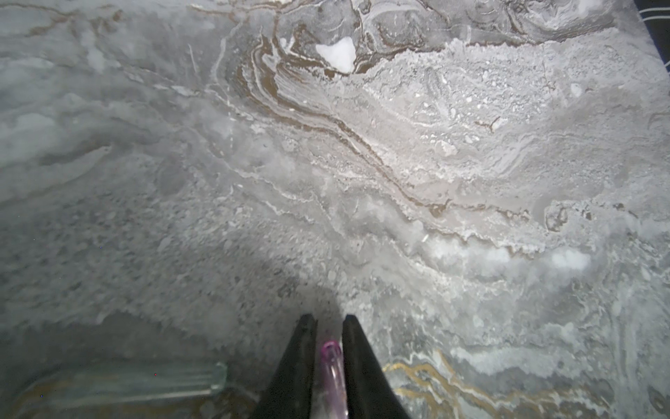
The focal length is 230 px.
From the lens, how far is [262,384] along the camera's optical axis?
8.7 centimetres

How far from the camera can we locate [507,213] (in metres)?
0.128

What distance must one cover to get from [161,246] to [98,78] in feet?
0.208

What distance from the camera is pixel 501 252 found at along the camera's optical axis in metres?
0.123

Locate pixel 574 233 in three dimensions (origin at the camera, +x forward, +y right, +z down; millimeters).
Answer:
(139, 145, 19)

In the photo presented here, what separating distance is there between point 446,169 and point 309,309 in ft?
0.304

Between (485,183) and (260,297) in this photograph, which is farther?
(485,183)

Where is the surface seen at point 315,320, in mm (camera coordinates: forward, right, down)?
(94, -6, 46)

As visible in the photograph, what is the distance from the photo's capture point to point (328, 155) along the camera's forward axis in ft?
0.349

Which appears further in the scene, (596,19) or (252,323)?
(596,19)

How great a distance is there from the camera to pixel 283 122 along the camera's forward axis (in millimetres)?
103

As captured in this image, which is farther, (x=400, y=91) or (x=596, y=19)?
(x=596, y=19)

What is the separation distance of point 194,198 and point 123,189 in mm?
23

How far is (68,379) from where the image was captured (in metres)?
0.074

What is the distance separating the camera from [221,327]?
8.6 cm

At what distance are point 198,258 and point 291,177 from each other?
1.80 inches

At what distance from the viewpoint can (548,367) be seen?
0.121 metres
